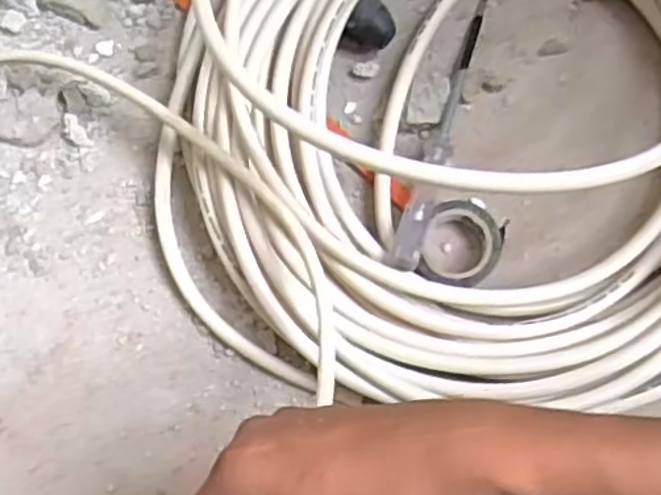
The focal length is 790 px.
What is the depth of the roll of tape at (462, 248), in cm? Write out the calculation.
Endpoints: (474, 198), (450, 285)
Actual span ≈ 5.7 cm
Span in pixels = √((474 − 450)² + (285 − 198)²) = 90 px
Depth = focal length × actual span ÷ span in pixels = 790 × 5.7 ÷ 90 = 50.0 cm
